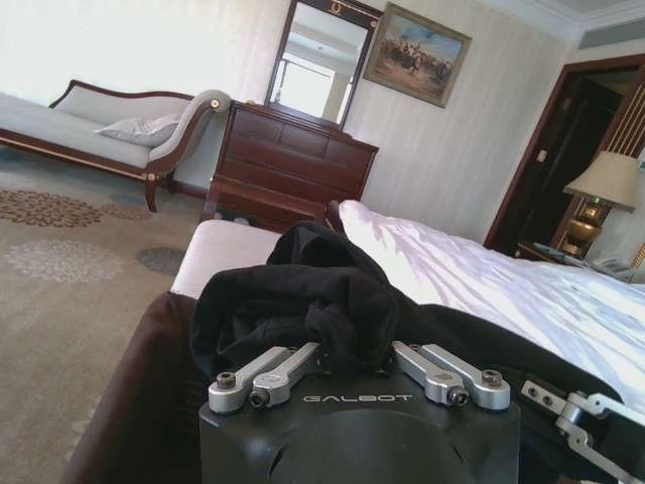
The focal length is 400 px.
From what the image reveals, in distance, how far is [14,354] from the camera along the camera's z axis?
1.17 metres

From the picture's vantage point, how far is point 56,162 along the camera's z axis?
3036 millimetres

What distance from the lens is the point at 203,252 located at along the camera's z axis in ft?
3.92

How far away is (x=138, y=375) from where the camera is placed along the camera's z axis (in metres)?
0.34

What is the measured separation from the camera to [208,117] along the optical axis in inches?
106.87

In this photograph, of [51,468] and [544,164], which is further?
[544,164]

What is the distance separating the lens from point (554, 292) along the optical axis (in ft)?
4.54

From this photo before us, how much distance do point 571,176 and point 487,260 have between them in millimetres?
2821

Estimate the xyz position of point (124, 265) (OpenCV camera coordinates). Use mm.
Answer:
(-959, 87, 1894)

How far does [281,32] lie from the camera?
3140mm

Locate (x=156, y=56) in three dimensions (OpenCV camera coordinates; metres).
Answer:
(-1.305, -1.477, 3.059)

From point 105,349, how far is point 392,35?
3167mm

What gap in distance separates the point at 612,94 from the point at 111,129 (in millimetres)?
3999

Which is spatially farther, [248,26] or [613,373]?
[248,26]

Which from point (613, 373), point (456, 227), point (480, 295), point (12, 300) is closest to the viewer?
point (613, 373)

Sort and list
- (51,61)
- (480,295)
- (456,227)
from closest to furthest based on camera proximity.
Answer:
(480,295), (51,61), (456,227)

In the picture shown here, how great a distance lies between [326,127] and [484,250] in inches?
70.19

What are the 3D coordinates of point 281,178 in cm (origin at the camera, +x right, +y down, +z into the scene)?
(-33.2, -52.6, 306.0)

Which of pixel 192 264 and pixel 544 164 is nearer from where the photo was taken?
pixel 192 264

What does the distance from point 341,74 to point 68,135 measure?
2073 millimetres

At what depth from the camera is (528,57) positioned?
140.38 inches

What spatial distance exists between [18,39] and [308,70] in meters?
2.12

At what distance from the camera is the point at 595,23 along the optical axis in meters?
3.38
